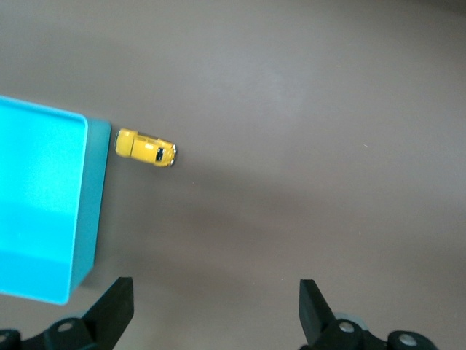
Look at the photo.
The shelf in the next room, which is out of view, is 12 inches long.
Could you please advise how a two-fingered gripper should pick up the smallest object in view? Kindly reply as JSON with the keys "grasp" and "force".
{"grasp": "close the fingers on its two long sides", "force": "gentle"}
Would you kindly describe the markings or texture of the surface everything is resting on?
Mostly plain and smooth, with soft shadows
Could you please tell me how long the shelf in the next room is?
The shelf in the next room is 12 inches long.
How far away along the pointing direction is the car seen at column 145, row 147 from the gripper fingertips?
31.6cm
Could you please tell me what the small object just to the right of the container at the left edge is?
It is a small yellow toy car.
